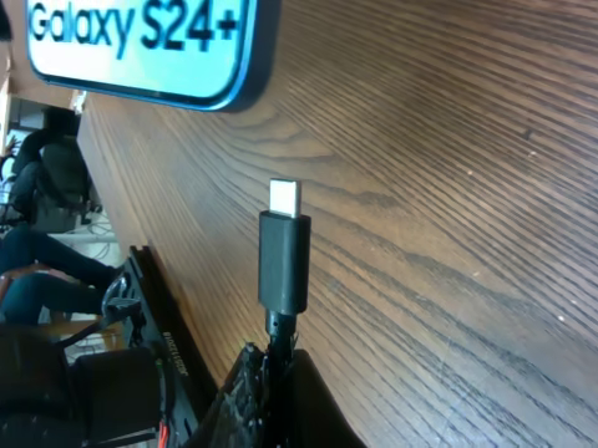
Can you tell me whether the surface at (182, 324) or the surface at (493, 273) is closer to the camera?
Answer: The surface at (493, 273)
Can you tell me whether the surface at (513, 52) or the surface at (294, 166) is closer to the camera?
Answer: The surface at (513, 52)
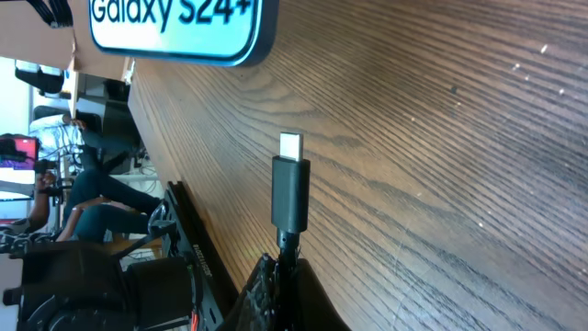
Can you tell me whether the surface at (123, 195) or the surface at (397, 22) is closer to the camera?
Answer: The surface at (397, 22)
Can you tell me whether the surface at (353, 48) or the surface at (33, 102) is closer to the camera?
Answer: The surface at (353, 48)
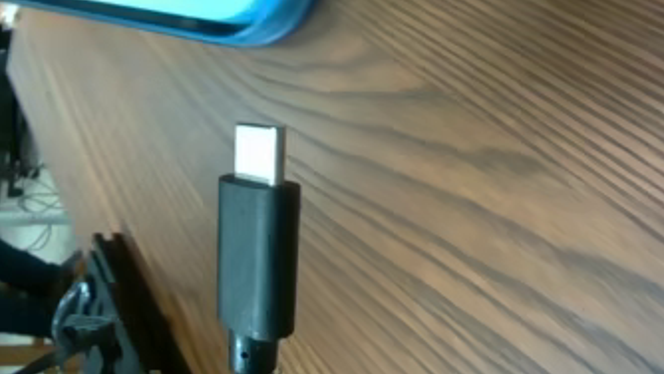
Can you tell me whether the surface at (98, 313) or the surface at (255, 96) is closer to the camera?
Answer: The surface at (255, 96)
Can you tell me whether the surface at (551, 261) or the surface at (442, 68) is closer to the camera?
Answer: The surface at (551, 261)
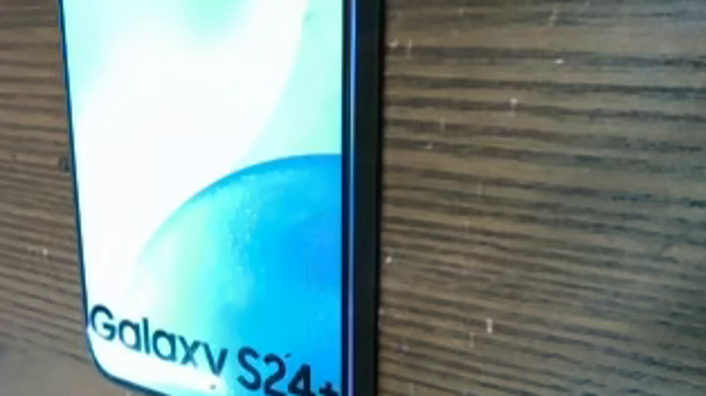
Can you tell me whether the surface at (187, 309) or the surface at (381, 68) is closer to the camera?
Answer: The surface at (381, 68)
